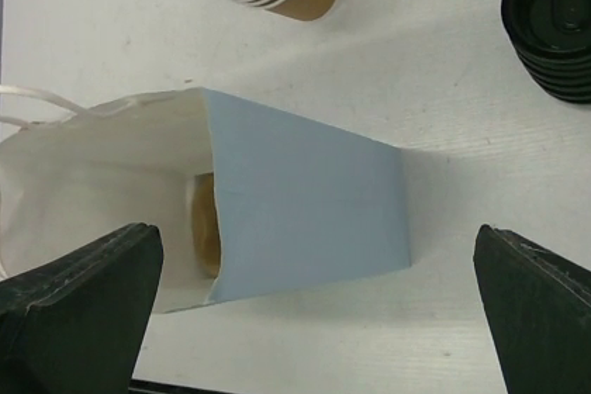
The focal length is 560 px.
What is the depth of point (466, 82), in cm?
49.2
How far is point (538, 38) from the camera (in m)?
0.384
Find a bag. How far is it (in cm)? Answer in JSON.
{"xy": [310, 193], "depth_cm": 36.6}
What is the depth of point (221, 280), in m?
0.277
